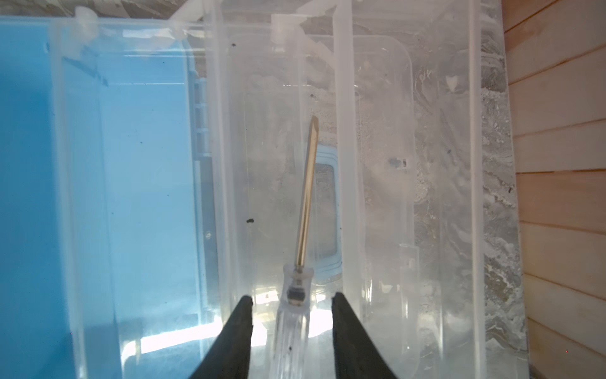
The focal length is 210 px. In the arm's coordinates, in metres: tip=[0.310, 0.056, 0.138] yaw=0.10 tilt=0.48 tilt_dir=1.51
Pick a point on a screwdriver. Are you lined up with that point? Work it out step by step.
Screwdriver: at (282, 348)
Where the gripper would land: (285, 306)
Error right in the image: about -0.002 m
Error up in the image: about -0.010 m
Image right, in the arm's axes = (cos(yaw), sin(yaw)) = (cos(0.10), sin(0.10)) = (0.995, 0.100)
Image up, in the arm's axes = (-sin(yaw), cos(yaw)) = (-0.100, 0.995)
Move = error right * image right + error up * image up = -0.002 * (0.995, 0.100) + (-0.010) * (-0.100, 0.995) = (-0.001, -0.010) m
New position = tip + move = (0.310, 0.056) + (-0.001, -0.010) = (0.309, 0.046) m
Distance to move = sqrt((-0.001)^2 + (-0.010)^2) = 0.010 m
Lined up (within 0.02 m)? 0.010 < 0.02, so yes
